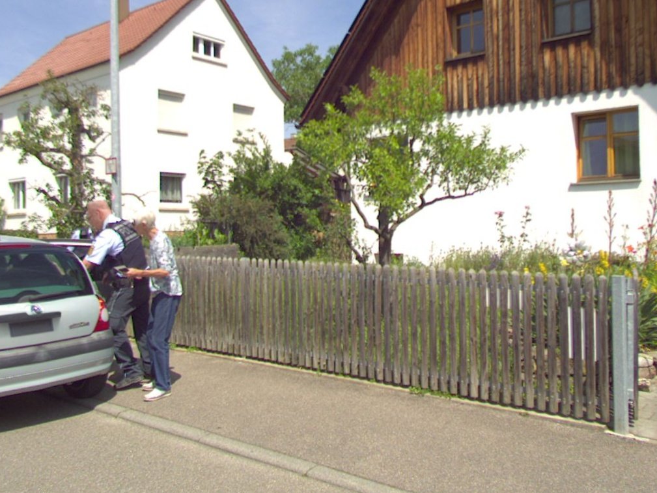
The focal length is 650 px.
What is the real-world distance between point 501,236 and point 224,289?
25.9ft

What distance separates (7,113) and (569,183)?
2359 cm

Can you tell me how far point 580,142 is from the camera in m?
12.5

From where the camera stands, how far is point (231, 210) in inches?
556

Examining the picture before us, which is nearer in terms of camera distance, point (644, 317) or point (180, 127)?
point (644, 317)

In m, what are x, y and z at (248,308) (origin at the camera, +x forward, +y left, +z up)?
(8.11, 1.00, -0.74)

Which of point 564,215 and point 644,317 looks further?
point 564,215

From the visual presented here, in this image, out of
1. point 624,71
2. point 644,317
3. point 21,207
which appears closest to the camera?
point 644,317

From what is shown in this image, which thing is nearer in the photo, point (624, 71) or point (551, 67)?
point (624, 71)

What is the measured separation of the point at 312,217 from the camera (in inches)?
619

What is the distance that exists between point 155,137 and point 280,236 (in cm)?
1058

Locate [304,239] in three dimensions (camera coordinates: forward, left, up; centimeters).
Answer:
(1659, 62, 17)

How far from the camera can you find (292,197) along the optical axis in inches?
644

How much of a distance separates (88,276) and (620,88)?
397 inches

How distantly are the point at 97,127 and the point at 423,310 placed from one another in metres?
7.37

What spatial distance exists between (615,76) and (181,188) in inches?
657

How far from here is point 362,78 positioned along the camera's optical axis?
15.2 m

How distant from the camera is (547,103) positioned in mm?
12524

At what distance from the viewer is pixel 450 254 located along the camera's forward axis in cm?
1395

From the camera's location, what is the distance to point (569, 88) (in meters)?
12.3

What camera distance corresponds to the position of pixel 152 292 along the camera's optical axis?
5.60 metres

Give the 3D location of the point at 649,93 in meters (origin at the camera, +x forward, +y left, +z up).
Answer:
(11.41, -5.65, 2.63)

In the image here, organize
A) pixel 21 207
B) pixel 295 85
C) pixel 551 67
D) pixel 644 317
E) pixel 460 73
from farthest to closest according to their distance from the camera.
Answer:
pixel 295 85
pixel 21 207
pixel 460 73
pixel 551 67
pixel 644 317
